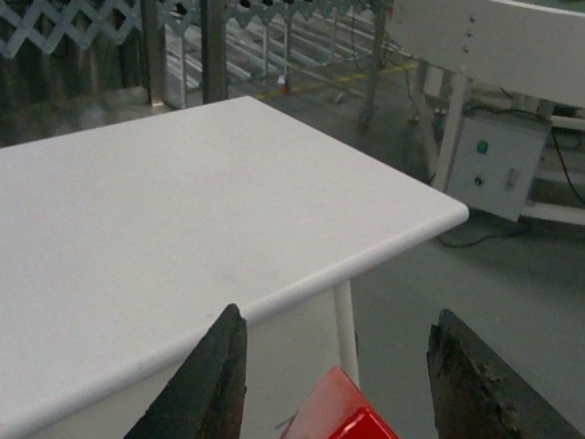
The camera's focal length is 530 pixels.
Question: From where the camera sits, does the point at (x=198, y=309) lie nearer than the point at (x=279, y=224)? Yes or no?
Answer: yes

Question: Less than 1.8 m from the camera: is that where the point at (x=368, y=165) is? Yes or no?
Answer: yes

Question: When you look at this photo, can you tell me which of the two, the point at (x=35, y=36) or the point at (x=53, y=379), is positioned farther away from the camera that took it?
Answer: the point at (x=35, y=36)

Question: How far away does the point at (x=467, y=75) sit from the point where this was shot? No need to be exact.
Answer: 1.64 m

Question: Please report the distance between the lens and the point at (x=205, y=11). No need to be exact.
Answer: 1.22 m

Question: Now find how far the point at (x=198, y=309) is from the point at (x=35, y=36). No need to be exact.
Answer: 1.47 m

